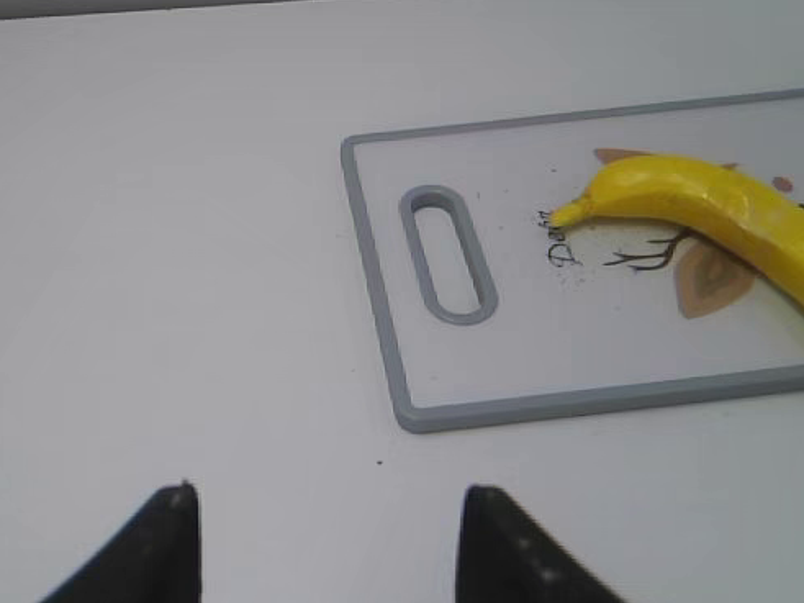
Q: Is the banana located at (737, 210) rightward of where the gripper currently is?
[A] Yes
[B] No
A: A
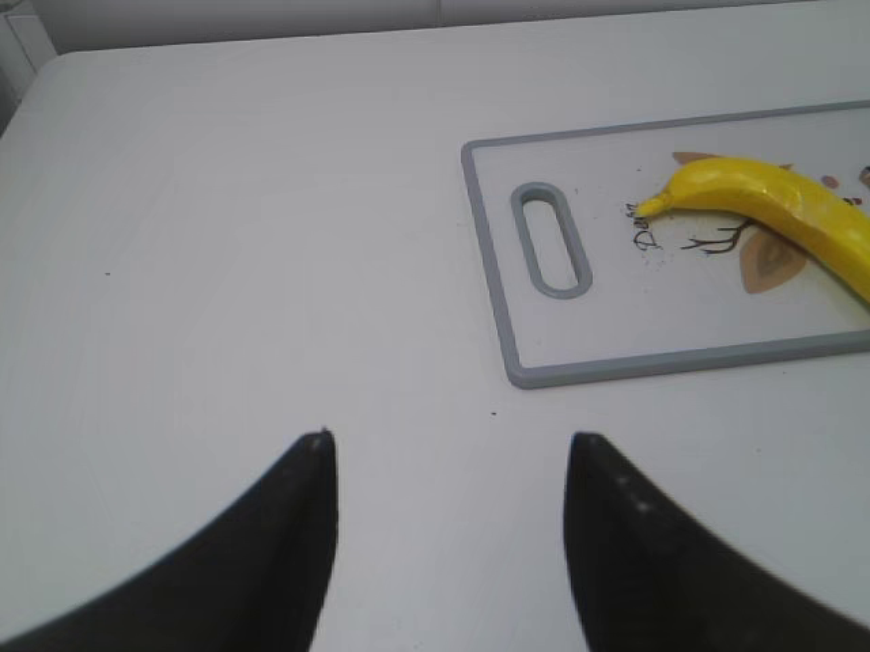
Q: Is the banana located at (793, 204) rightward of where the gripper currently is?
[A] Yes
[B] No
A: A
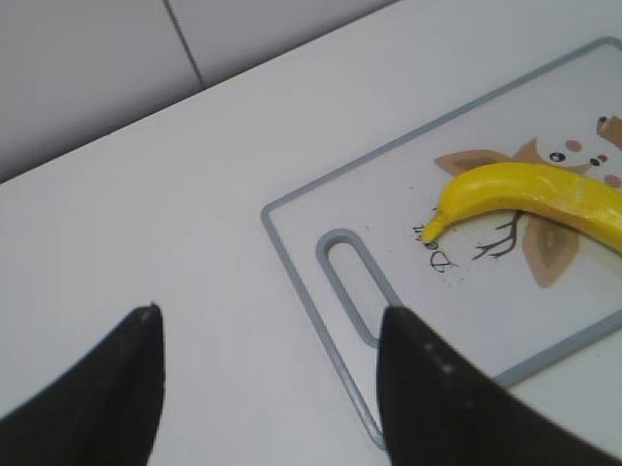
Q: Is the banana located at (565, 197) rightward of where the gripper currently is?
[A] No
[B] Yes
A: B
